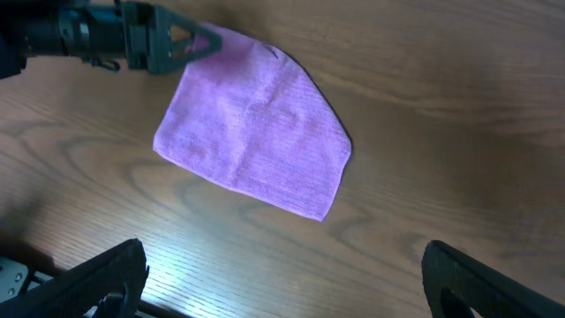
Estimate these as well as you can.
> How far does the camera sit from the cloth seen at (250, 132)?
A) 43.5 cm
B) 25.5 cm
A
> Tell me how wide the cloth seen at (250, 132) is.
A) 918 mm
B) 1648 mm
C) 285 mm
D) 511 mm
C
